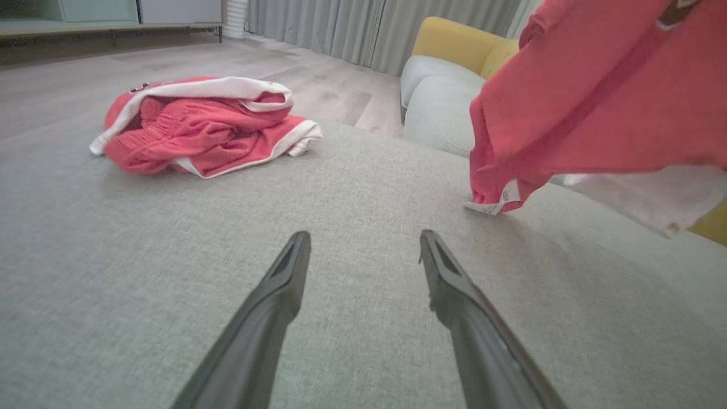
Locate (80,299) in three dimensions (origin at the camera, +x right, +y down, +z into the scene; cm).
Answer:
(-14.8, 4.3, 13.8)

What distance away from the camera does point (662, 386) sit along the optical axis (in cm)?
17.1

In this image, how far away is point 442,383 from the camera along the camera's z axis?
14.8cm

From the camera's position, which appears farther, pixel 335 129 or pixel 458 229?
pixel 335 129

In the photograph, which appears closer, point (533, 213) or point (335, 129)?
point (533, 213)

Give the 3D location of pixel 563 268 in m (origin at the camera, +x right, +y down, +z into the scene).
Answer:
(0.172, 0.045, 0.237)

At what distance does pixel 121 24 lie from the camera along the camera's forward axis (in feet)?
4.97

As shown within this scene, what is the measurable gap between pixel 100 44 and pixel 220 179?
7.688 ft

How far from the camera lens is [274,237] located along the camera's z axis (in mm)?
195

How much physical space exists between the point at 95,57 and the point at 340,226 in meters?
2.12

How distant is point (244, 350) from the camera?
62mm

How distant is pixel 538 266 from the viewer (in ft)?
0.77

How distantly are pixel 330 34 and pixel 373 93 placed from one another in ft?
4.96

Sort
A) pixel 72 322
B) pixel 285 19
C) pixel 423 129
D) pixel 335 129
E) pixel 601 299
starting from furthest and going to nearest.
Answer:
pixel 285 19 → pixel 423 129 → pixel 335 129 → pixel 601 299 → pixel 72 322

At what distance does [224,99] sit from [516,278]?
30.4cm

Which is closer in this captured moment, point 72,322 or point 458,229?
point 72,322

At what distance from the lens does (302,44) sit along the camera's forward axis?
329.8 centimetres

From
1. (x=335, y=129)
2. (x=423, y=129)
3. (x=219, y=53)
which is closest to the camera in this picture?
(x=335, y=129)

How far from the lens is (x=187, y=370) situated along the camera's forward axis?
0.13 metres

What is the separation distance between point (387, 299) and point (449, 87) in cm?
115.8

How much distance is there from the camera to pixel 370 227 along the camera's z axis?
0.23 metres

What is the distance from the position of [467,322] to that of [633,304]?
255 mm

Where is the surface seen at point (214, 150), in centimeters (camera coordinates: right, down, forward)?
(-12.2, -5.4, 22.4)
